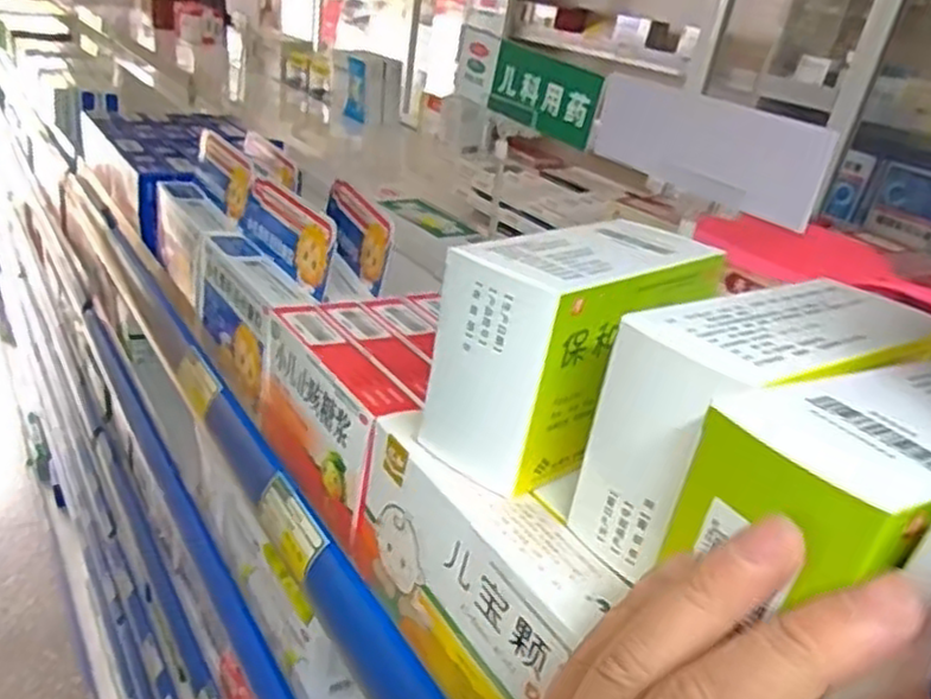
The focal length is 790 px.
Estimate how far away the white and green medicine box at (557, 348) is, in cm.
34.1
